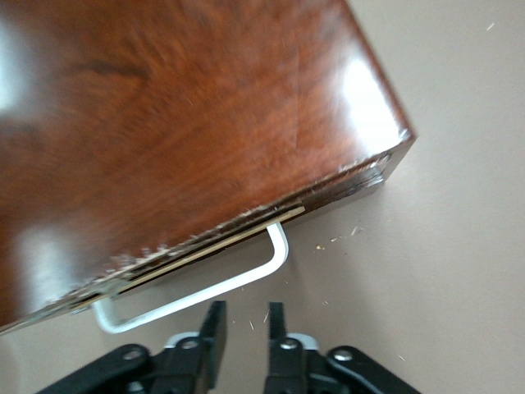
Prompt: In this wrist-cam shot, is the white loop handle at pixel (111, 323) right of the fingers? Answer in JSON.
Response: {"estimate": false}

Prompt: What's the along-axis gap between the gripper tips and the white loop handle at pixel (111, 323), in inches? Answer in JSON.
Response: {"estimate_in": 3.2}

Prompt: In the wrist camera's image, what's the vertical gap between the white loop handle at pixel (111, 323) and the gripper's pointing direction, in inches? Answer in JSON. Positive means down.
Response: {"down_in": 1.7}

